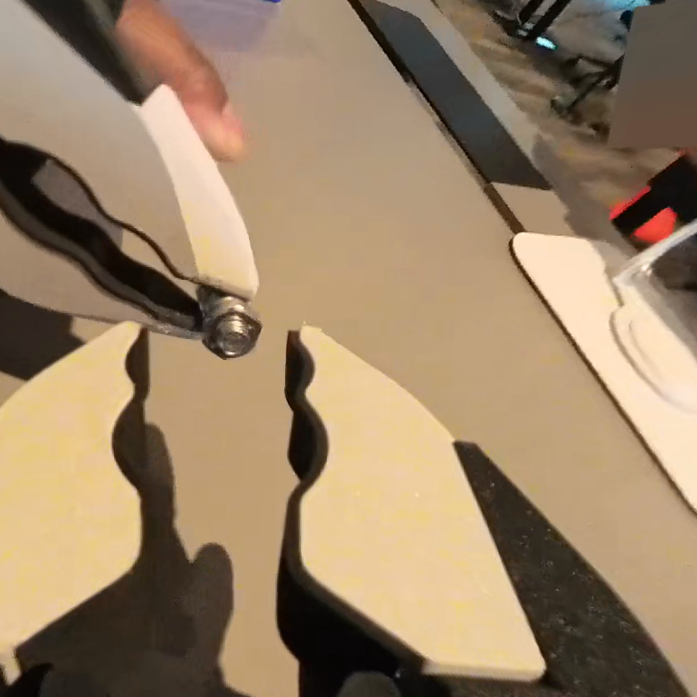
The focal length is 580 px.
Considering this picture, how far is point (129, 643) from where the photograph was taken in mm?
152

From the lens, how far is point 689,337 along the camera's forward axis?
0.528 metres

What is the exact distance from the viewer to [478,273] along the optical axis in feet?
1.318

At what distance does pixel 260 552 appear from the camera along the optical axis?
19.4 centimetres

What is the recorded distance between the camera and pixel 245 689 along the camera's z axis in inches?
6.55

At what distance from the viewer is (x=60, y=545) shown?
65mm

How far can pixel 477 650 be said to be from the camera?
0.066 metres

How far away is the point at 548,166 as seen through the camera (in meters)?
0.600

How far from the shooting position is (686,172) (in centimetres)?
165.9
